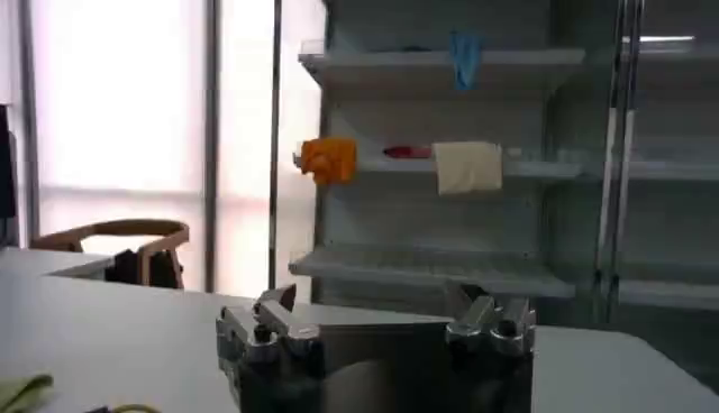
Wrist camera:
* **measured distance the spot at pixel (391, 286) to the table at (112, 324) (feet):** 3.6
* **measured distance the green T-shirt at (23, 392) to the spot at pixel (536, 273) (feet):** 4.1
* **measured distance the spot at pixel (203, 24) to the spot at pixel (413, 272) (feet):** 5.6
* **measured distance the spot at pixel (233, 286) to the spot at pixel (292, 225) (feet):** 1.6
